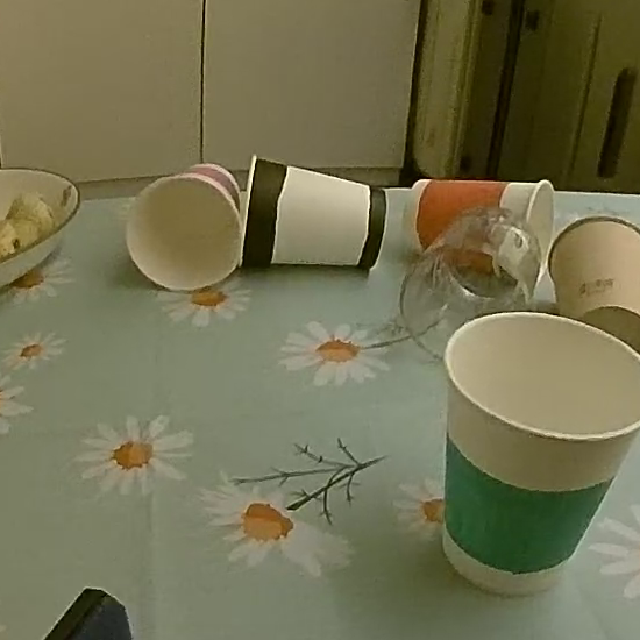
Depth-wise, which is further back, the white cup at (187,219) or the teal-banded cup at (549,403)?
The white cup is the farther one.
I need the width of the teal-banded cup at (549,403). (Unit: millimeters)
Roughly 60 mm.
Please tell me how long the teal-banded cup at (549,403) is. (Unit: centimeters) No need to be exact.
Estimated 10 cm.
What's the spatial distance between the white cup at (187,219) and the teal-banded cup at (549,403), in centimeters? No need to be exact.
I get 27 cm.
